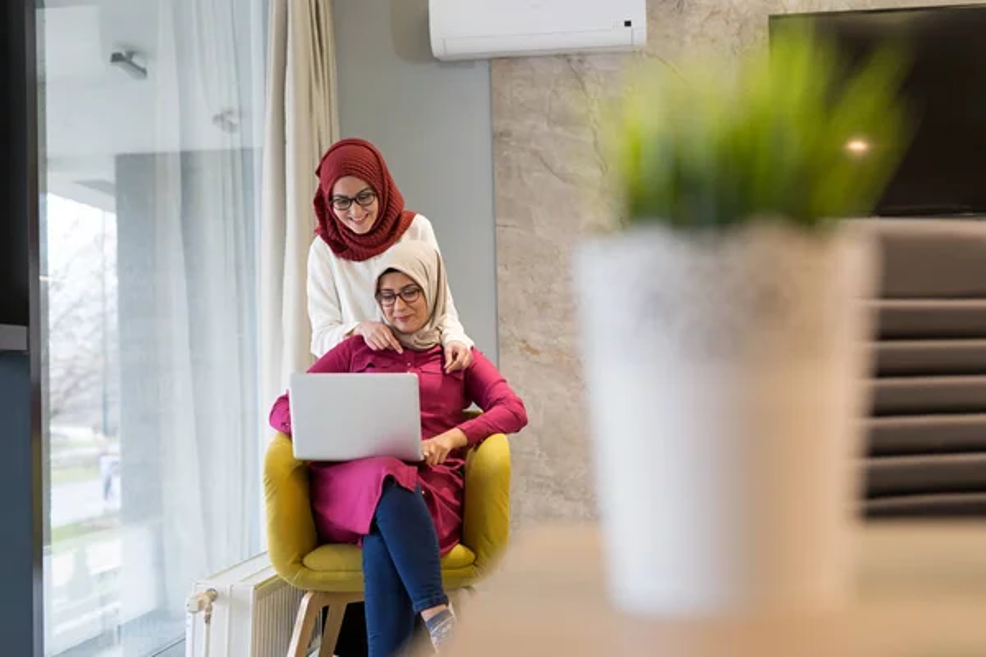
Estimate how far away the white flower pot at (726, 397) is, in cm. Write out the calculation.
Edges: (743, 228), (743, 612)
Actual size ≈ 13.9 cm
Apparent size = 612 - 228 = 384 px
Focal length ≈ 1000 px
Depth = focal length * actual size / apparent size = 1000 * 13.9 / 384 = 36.2 cm
